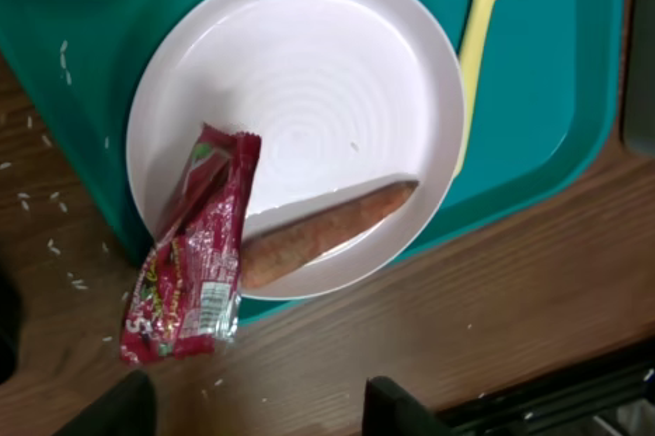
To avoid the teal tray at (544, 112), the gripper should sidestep left.
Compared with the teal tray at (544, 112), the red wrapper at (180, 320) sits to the left in the photo.
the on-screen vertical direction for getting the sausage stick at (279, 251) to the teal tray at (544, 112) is up
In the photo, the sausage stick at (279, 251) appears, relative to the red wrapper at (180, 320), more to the right.
